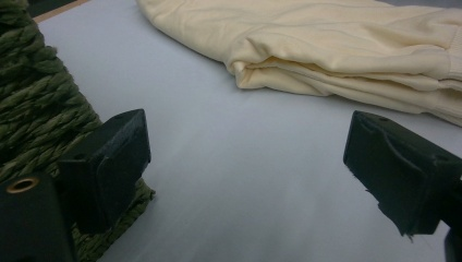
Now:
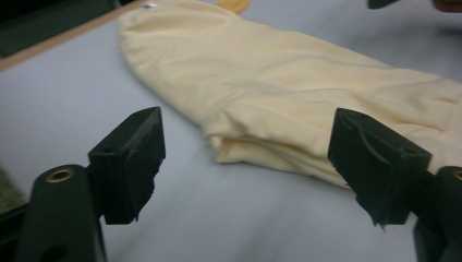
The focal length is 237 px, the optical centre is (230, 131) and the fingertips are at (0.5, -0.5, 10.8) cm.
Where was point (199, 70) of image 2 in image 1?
[218, 14]
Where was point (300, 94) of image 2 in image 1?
[316, 25]
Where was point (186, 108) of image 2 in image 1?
[208, 46]
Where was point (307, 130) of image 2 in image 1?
[324, 50]
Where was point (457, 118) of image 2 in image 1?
[460, 37]
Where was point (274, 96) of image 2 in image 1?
[291, 27]
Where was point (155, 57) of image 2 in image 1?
[174, 6]
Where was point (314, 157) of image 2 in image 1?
[331, 74]
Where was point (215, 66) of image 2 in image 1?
[232, 12]
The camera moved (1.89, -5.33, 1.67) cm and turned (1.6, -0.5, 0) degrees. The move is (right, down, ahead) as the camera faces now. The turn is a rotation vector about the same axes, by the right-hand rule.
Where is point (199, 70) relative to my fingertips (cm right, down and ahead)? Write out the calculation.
Match in image 1: (218, 14)
Lens distortion: small
With the camera's turn undone = (218, 14) rotated by (-1.6, 0.5, 0) degrees = (220, 22)
Disparity in y = 22 - 70 = -48 px
Pixels from centre = 22 - 131 = -109 px
Depth = (focal length × move down - pixels from centre × move ahead) / disparity = (237 × (-5.33) - (-109) × 1.67) / (-48) = (-1263.21 - (-182.03)) / (-48) = -1081.18 / (-48) = 22.5 cm
Right of the camera = (x - centre x) × depth / focal length = (199 - 230) × 22.5 / 237 = -2.9 cm
Down from the camera = (y - centre y) × depth / focal length = (70 - 131) × 22.5 / 237 = -5.8 cm
From the fingertips = (right, down, depth) - fingertips = (-2.9, -5.8, 22.5) - (0.5, -0.5, 10.8) = (-3.4, -5.3, 11.7) cm
Would closing now pinch that exact spot? no
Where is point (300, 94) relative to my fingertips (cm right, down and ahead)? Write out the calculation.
Match in image 1: (316, 25)
Lens distortion: small
With the camera's turn undone = (316, 25) rotated by (-1.6, 0.5, 0) degrees = (317, 33)
Disparity in y = 33 - 94 = -61 px
Pixels from centre = 33 - 131 = -98 px
Depth = (focal length × move down - pixels from centre × move ahead) / disparity = (237 × (-5.33) - (-98) × 1.67) / (-61) = (-1263.21 - (-163.66)) / (-61) = -1099.55 / (-61) = 18.0 cm
Right of the camera = (x - centre x) × depth / focal length = (300 - 230) × 18.0 / 237 = 5.3 cm
Down from the camera = (y - centre y) × depth / focal length = (94 - 131) × 18.0 / 237 = -2.8 cm
From the fingertips = (right, down, depth) - fingertips = (5.3, -2.8, 18.0) - (0.5, -0.5, 10.8) = (4.8, -2.3, 7.2) cm
Would closing now pinch that exact spot? no
